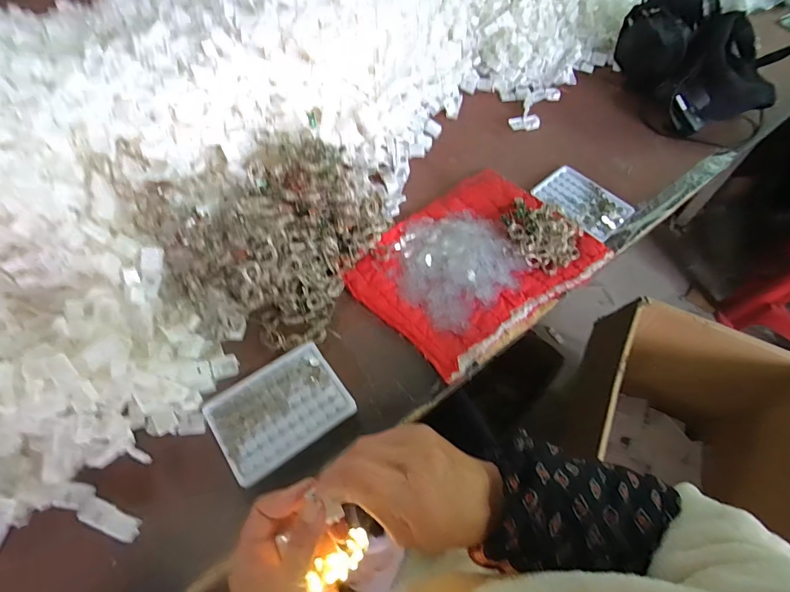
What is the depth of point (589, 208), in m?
0.643
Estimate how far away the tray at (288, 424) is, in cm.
44.8
